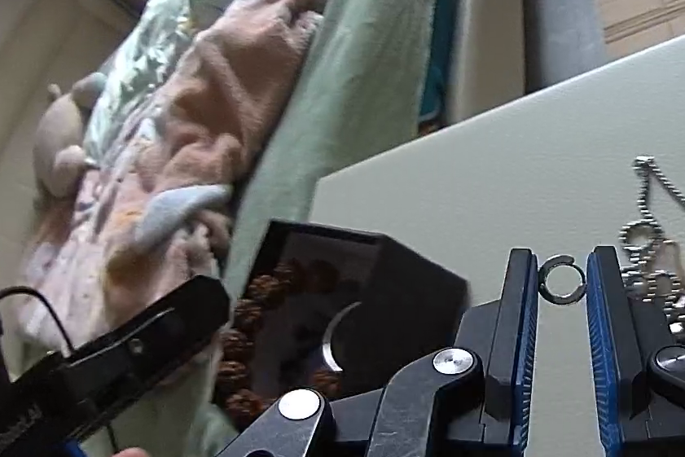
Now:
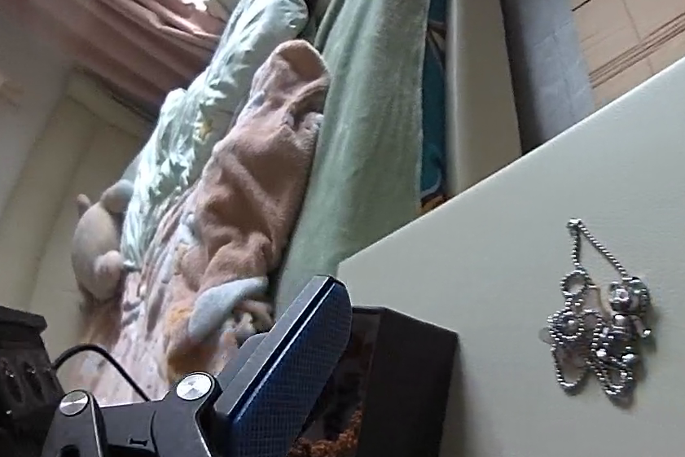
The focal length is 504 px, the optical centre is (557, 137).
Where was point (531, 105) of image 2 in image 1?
[537, 51]
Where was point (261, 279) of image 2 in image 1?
[225, 188]
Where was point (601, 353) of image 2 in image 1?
[676, 327]
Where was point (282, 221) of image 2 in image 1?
[258, 124]
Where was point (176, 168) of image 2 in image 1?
[153, 63]
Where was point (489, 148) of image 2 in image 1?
[494, 84]
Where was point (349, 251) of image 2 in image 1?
[333, 167]
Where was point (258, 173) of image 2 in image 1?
[240, 69]
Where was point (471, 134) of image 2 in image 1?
[477, 65]
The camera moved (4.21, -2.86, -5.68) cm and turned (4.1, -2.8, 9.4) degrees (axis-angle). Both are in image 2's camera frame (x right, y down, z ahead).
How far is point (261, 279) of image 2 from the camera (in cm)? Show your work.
Match in image 1: (225, 188)
Lens distortion: too large to triangulate
Depth by eye ≈ 45.2 cm
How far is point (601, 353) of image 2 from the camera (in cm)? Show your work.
Match in image 1: (676, 327)
Lens distortion: too large to triangulate
Depth by eye ≈ 22.1 cm
